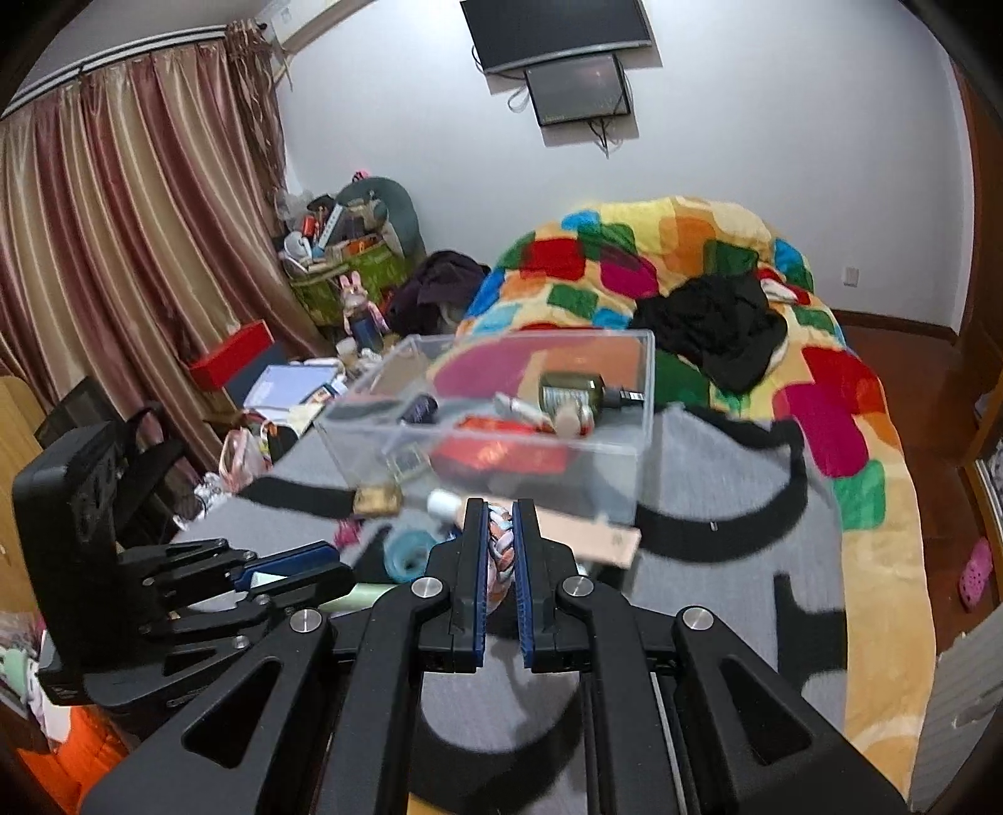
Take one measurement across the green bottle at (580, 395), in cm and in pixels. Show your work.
Actual span ≈ 9.3 cm
Endpoints: (539, 393), (643, 399)
Apparent span = √((643 − 539)² + (399 − 393)²) = 104 px
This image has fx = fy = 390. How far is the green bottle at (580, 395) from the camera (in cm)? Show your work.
Distance = focal length × actual span ÷ apparent span = 390 × 9.3 ÷ 104 = 34.9 cm
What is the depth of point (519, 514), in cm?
11.1
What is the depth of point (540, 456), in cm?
23.5
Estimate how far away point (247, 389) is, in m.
1.03
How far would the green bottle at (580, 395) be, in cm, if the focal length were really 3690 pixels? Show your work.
Distance = focal length × actual span ÷ apparent span = 3690 × 9.3 ÷ 104 = 330.0 cm
